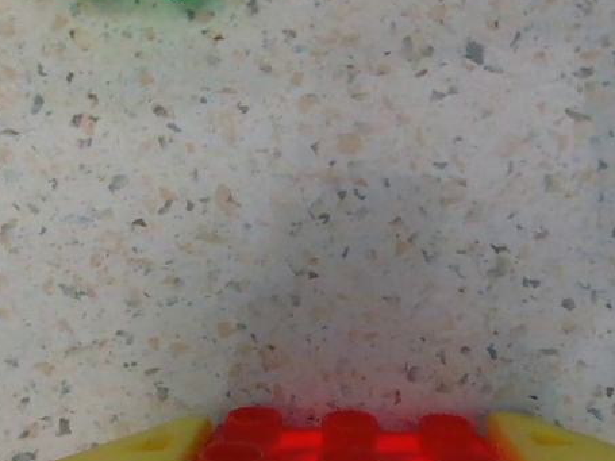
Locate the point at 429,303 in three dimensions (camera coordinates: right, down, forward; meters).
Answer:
(0.022, 0.013, 0.093)

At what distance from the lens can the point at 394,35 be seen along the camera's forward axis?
94 millimetres

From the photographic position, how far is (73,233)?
99 mm

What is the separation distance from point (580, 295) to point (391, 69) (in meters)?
0.05

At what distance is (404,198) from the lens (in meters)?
0.09

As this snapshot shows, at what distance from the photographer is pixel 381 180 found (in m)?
0.09

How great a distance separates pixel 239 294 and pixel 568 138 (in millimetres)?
64

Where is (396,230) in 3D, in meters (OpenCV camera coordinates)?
(0.016, 0.000, 0.093)

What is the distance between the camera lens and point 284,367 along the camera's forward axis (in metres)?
0.10

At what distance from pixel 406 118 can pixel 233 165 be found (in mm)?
32

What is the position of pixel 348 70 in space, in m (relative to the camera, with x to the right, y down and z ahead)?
(0.007, -0.028, 0.094)

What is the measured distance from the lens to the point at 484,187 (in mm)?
92

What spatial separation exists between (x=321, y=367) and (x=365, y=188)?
1.30 inches

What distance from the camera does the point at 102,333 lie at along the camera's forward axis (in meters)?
0.10

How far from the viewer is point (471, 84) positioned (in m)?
0.09

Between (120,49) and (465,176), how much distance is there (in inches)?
2.59

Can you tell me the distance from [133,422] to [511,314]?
0.235 ft

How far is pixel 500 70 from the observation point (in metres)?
0.09
